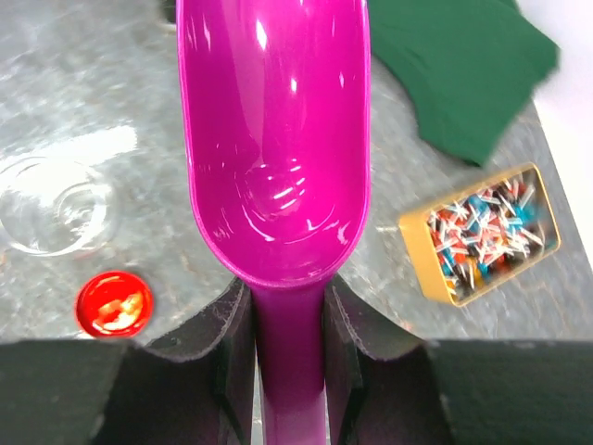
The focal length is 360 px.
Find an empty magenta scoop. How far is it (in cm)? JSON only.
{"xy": [276, 139], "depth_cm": 12.8}
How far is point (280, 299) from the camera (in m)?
0.11
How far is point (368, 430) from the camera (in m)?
0.06
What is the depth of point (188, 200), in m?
0.36
